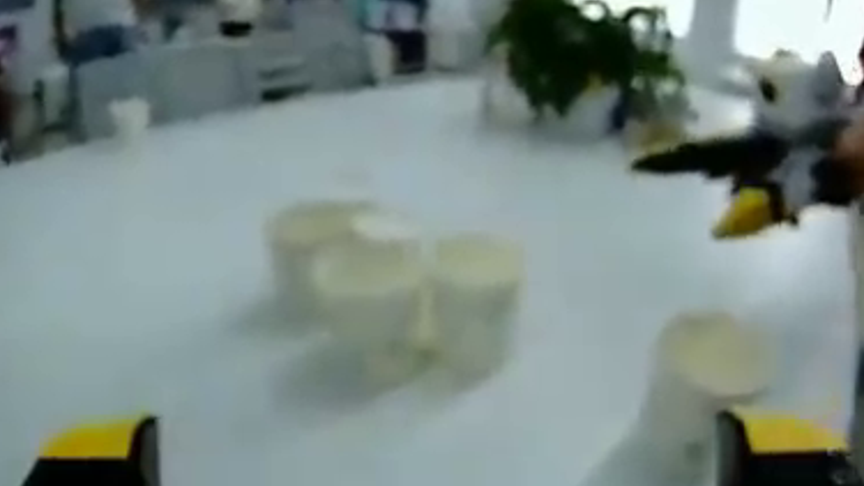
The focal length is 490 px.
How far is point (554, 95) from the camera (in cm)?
85.6
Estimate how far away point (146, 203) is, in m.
0.588
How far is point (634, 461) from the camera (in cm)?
25.4
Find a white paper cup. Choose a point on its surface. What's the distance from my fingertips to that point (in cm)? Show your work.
Where the fingertips would meet: at (413, 399), depth ≈ 12.4 cm
White paper cup: at (475, 268), depth ≈ 31.8 cm
Ahead = object depth - fingertip depth = 31.8 - 12.4 = 19.4 cm
Right of the fingertips ≈ 3.7 cm
Down from the fingertips ≈ -1.3 cm
Straight-line distance = √(ahead² + right² + down²) = √(19.4² + 3.7² + (-1.3)²) = 19.8 cm
